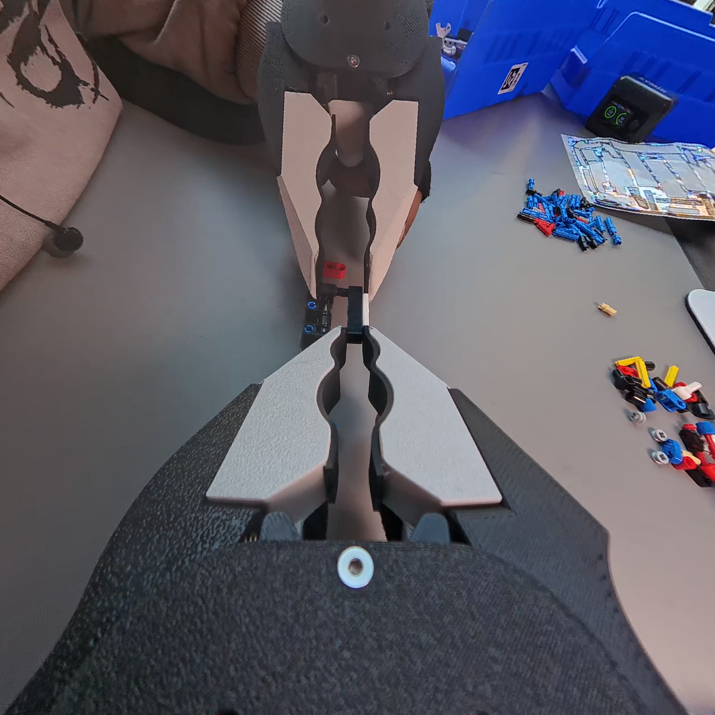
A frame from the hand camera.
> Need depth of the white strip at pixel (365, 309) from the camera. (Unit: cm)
15.8 centimeters
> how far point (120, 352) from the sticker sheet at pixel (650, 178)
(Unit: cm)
54.9 centimeters
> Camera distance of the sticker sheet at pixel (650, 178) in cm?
35.2 centimeters
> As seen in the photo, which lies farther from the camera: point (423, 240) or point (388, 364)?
point (423, 240)
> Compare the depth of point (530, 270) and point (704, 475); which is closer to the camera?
point (704, 475)
